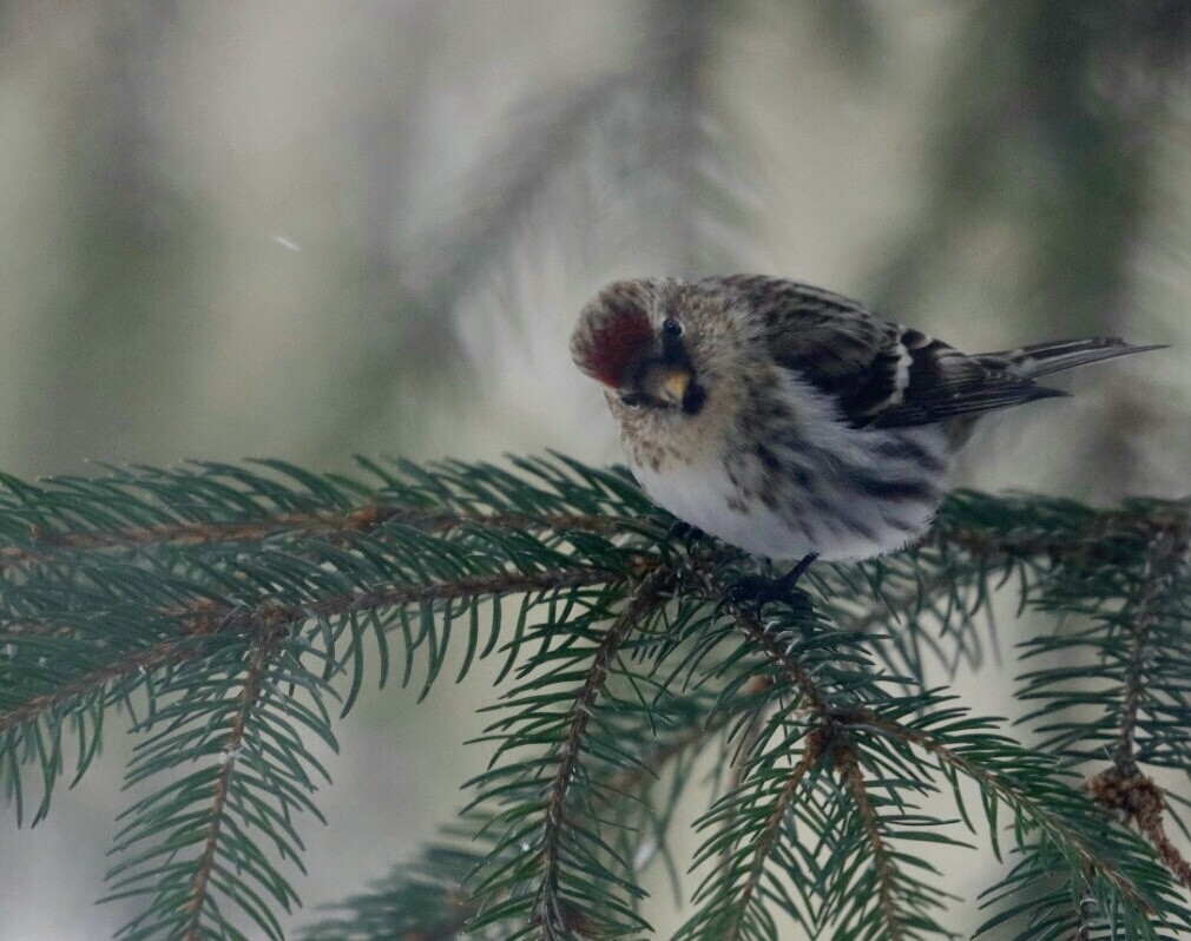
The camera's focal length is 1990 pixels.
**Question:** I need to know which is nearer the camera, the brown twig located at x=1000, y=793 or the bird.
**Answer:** The brown twig is the nearer one.

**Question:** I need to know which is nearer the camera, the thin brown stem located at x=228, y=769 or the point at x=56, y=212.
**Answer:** The thin brown stem located at x=228, y=769 is the nearer one.

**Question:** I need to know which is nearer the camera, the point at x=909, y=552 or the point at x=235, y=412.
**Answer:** The point at x=909, y=552 is the nearer one.

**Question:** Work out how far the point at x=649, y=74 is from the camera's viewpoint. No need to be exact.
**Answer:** Around 19 in.

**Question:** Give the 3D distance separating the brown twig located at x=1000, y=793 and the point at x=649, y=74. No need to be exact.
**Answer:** 9 in

